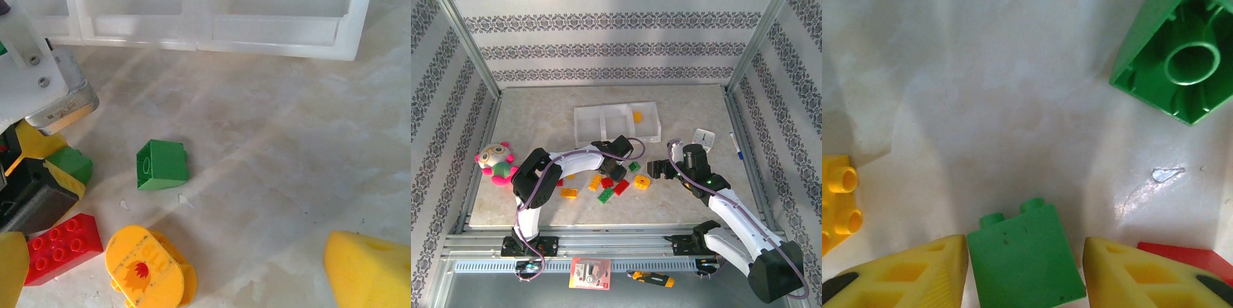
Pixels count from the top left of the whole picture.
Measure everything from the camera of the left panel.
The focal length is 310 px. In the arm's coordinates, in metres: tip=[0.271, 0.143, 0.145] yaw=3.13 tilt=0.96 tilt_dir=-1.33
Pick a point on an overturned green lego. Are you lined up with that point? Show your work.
Overturned green lego: at (162, 164)
Spot straight below the gripper: (241, 267)
Offset right in the image ≈ -0.048 m
Offset up in the image ≈ 0.070 m
Image right, in the arm's axes = (cos(yaw), sin(yaw)) = (cos(3.13), sin(3.13)) = (-1.000, 0.012)
Image up, in the arm's axes = (-sin(yaw), cos(yaw)) = (-0.012, -1.000)
Move = offset right * image right + offset up * image up = -0.048 * (-1.000, 0.012) + 0.070 * (-0.012, -1.000) = (0.047, -0.071) m
Target = tip + move = (0.271, 0.143) + (0.047, -0.071) = (0.318, 0.072) m
Length of the move = sqrt(0.047^2 + (-0.071)^2) = 0.085 m
Lined up (within 0.02 m)? 0.085 >= 0.02, so no
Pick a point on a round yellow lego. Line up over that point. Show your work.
Round yellow lego: at (148, 269)
Spot straight below the gripper: (241, 267)
Offset right in the image ≈ -0.055 m
Offset up in the image ≈ -0.002 m
Image right, in the arm's axes = (cos(yaw), sin(yaw)) = (cos(3.13), sin(3.13)) = (-1.000, 0.012)
Image up, in the arm's axes = (-sin(yaw), cos(yaw)) = (-0.012, -1.000)
Move = offset right * image right + offset up * image up = -0.055 * (-1.000, 0.012) + (-0.002) * (-0.012, -1.000) = (0.055, 0.001) m
Target = tip + move = (0.271, 0.143) + (0.055, 0.001) = (0.326, 0.144) m
Length of the move = sqrt(0.055^2 + 0.001^2) = 0.055 m
Lined up before the move (within 0.02 m)? 0.055 >= 0.02, so no
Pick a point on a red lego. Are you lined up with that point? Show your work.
Red lego: at (62, 244)
Spot straight below the gripper: (241, 267)
Offset right in the image ≈ -0.133 m
Offset up in the image ≈ 0.017 m
Image right, in the arm's axes = (cos(yaw), sin(yaw)) = (cos(3.13), sin(3.13)) = (-1.000, 0.012)
Image up, in the arm's axes = (-sin(yaw), cos(yaw)) = (-0.012, -1.000)
Move = offset right * image right + offset up * image up = -0.133 * (-1.000, 0.012) + 0.017 * (-0.012, -1.000) = (0.133, -0.019) m
Target = tip + move = (0.271, 0.143) + (0.133, -0.019) = (0.404, 0.124) m
Length of the move = sqrt(0.133^2 + (-0.019)^2) = 0.134 m
Lined up (within 0.02 m)? 0.134 >= 0.02, so no
